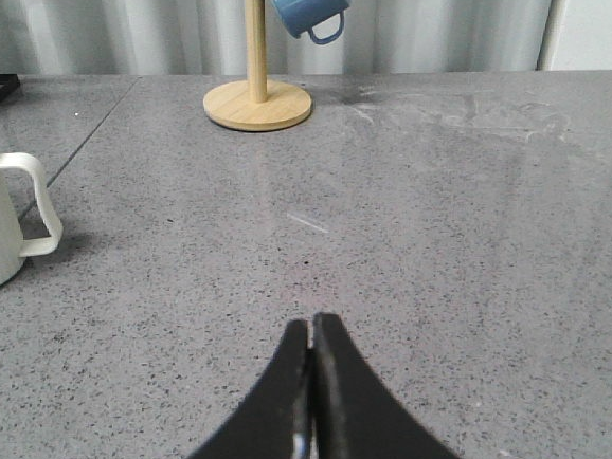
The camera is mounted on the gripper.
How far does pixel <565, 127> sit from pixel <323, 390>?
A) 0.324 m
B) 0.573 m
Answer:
B) 0.573 m
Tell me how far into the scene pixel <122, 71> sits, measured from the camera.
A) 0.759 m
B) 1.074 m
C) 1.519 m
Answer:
A) 0.759 m
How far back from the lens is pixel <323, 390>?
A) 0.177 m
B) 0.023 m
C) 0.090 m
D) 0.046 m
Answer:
C) 0.090 m
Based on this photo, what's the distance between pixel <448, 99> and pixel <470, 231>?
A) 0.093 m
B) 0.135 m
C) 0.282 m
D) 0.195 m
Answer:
C) 0.282 m
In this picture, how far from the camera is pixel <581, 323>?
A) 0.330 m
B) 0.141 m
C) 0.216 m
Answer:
A) 0.330 m
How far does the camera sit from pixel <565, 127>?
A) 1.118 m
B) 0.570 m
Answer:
B) 0.570 m
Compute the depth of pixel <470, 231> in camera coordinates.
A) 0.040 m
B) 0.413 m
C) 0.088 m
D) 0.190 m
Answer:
B) 0.413 m
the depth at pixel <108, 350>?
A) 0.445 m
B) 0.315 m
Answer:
B) 0.315 m
